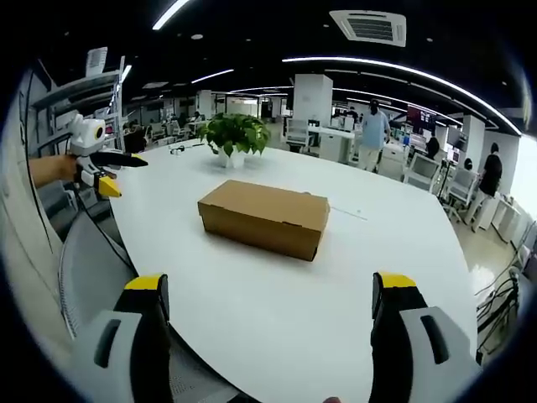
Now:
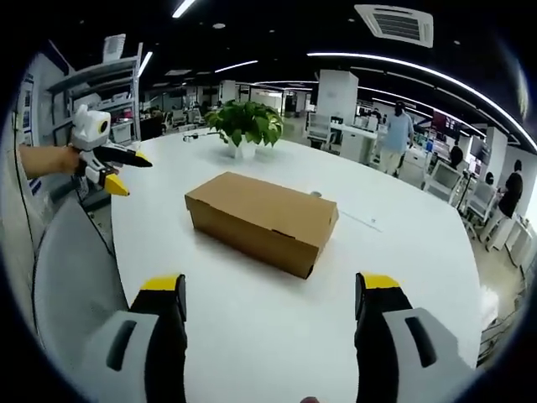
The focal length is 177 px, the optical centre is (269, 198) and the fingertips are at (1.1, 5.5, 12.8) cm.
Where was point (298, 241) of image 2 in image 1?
[304, 228]
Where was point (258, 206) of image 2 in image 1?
[265, 205]
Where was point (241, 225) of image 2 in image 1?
[250, 222]
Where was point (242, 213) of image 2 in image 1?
[253, 212]
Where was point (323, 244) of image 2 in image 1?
[322, 229]
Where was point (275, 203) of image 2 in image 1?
[278, 202]
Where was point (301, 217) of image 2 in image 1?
[302, 210]
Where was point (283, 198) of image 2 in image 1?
[283, 198]
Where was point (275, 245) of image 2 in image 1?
[282, 235]
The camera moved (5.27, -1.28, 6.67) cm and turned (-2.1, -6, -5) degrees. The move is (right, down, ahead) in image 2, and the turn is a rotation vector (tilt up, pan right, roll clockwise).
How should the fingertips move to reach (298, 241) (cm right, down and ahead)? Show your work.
Match in image 1: (304, 228)
Lens distortion: small
With the camera's turn undone = (304, 228) rotated by (2.1, 6, 5) degrees = (321, 226)
Shift in x = 321 - 298 = 23 px
Pixels from centre = 321 - 269 = 52 px
Depth = (focal length * move right - pixels from centre * move ahead) / shift = (177 * 5.27 - 52 * 6.67) / 23 = (932.79 - 346.84) / 23 = 585.95 / 23 = 25.5 cm
Right of the camera ~ 4.3 cm
Down from the camera ~ 6.4 cm
From the fingertips = (right, down, depth) - fingertips = (4.3, 6.4, 25.5) - (1.1, 5.5, 12.8) = (3.2, 0.9, 12.7) cm
Between the fingers? no
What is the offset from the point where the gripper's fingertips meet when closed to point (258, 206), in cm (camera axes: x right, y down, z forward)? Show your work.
Match in image 1: (265, 205)
Lens distortion: small
With the camera's turn undone = (265, 205) rotated by (2.1, 6, 5) degrees = (283, 199)
Shift in x = 283 - 258 = 25 px
Pixels from centre = 283 - 269 = 14 px
Depth = (focal length * move right - pixels from centre * move ahead) / shift = (177 * 5.27 - 14 * 6.67) / 25 = (932.79 - 93.38) / 25 = 839.41 / 25 = 33.6 cm
Right of the camera ~ -2.2 cm
Down from the camera ~ 1.4 cm
From the fingertips = (right, down, depth) - fingertips = (-2.2, 1.4, 33.6) - (1.1, 5.5, 12.8) = (-3.3, -4.1, 20.8) cm
Between the fingers? no
